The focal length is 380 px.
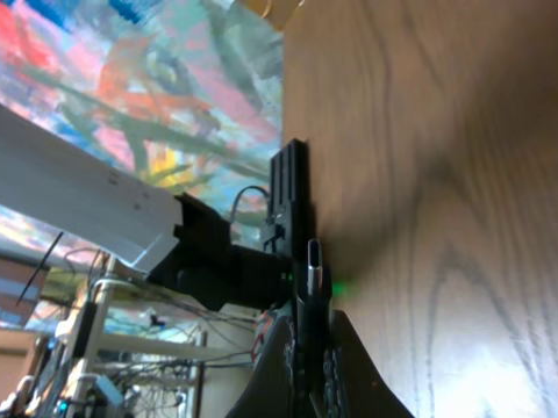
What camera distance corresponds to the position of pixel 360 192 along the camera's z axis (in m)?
0.397

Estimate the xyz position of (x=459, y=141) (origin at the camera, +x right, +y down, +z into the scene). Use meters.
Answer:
(0.153, -0.057, 0.308)

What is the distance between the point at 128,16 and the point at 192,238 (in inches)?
26.40

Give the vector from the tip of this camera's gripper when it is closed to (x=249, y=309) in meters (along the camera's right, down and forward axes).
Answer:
(-0.037, 0.076, 0.322)

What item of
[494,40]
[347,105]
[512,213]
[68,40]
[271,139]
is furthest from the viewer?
[271,139]

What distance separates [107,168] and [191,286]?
0.121m

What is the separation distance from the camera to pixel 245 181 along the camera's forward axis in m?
1.268

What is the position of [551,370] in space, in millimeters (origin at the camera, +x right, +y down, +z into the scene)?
(156, 93, 205)

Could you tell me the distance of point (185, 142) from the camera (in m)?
1.118

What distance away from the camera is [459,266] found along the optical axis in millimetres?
274

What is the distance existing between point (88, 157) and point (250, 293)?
7.53 inches

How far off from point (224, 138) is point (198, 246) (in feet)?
2.628

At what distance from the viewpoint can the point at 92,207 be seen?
28.3 cm

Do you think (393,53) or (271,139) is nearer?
(393,53)

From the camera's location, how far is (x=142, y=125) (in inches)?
42.23

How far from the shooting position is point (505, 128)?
0.275 meters

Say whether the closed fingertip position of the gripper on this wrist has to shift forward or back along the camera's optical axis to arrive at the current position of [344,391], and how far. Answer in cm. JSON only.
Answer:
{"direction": "back", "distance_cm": 3.4}

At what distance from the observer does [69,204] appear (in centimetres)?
27.5

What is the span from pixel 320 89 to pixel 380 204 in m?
0.246

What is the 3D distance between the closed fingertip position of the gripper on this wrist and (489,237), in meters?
0.221

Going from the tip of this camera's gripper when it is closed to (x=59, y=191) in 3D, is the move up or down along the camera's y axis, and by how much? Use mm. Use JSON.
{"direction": "up", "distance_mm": 47}

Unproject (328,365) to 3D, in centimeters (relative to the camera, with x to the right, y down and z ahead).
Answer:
(1.0, 3.0, 7.1)

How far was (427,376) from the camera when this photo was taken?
26.9 cm

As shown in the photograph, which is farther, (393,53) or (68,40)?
(68,40)

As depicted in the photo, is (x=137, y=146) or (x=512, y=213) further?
(x=137, y=146)

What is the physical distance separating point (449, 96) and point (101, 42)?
800 mm

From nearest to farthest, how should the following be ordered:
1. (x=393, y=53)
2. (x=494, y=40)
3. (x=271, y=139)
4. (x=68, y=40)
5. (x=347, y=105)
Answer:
(x=494, y=40) < (x=393, y=53) < (x=347, y=105) < (x=68, y=40) < (x=271, y=139)
